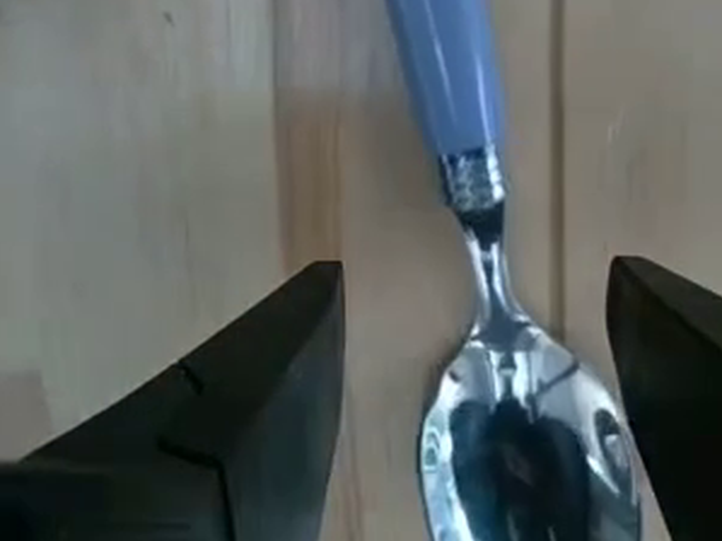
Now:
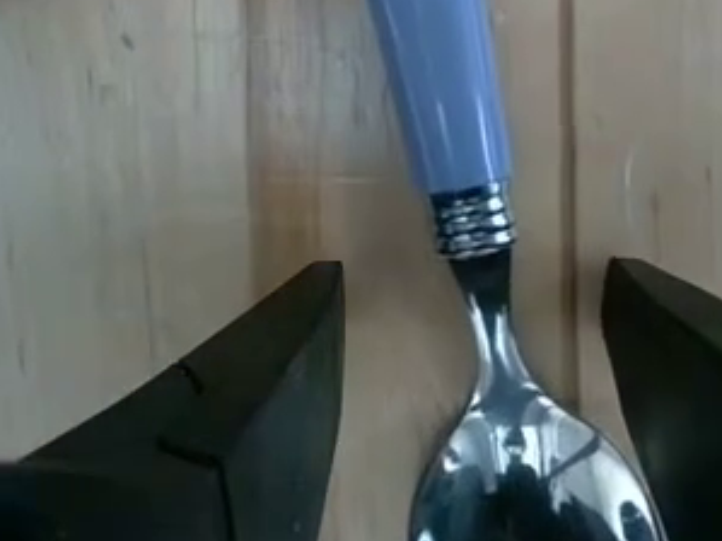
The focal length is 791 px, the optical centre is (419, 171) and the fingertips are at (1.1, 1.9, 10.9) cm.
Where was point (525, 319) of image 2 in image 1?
[518, 255]
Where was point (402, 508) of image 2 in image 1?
[411, 417]
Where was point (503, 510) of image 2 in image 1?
[497, 423]
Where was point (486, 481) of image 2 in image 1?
[483, 399]
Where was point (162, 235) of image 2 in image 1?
[201, 191]
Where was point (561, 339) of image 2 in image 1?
[549, 272]
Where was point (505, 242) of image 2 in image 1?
[501, 196]
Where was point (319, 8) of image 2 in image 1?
out of view
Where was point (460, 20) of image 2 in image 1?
out of view
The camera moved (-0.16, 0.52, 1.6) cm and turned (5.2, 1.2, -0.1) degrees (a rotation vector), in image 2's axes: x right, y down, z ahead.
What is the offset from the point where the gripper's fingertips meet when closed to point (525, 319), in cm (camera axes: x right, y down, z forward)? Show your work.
In image 1: (518, 255)
Lens distortion: small
Corrected for the turn = (518, 255) rotated by (-5.2, -1.2, 0.1) degrees = (502, 328)
Shift in x = 502 - 525 = -23 px
Pixels from centre = 502 - 419 = 83 px
Depth = (focal length · move right - pixels from centre · move ahead) / shift = (791 · (-0.16) - 83 · 1.6) / (-23) = (-126.56 - 132.8) / (-23) = -259.36 / (-23) = 11.3 cm
Right of the camera = (x - centre x) · depth / focal length = (525 - 419) · 11.3 / 791 = 1.5 cm
Down from the camera = (y - centre y) · depth / focal length = (319 - 171) · 11.3 / 791 = 2.1 cm
Offset = (right, down, depth) - fingertips = (1.5, 2.1, 11.3) - (1.1, 1.9, 10.9) = (0.4, 0.2, 0.4) cm
Between the fingers? yes
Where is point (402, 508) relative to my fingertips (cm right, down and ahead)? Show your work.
In image 1: (411, 417)
Lens distortion: small
Corrected for the turn = (411, 417) rotated by (-5.2, -1.2, 0.1) degrees = (393, 498)
Shift in y = 498 - 508 = -10 px
Pixels from centre = 498 - 171 = 327 px
Depth = (focal length · move down - pixels from centre · move ahead) / shift = (791 · 0.52 - 327 · 1.6) / (-10) = (411.32 - 523.2) / (-10) = -111.88 / (-10) = 11.2 cm
Right of the camera = (x - centre x) · depth / focal length = (402 - 419) · 11.2 / 791 = -0.2 cm
Down from the camera = (y - centre y) · depth / focal length = (508 - 171) · 11.2 / 791 = 4.8 cm
Offset = (right, down, depth) - fingertips = (-0.2, 4.8, 11.2) - (1.1, 1.9, 10.9) = (-1.3, 2.9, 0.3) cm
Between the fingers? no
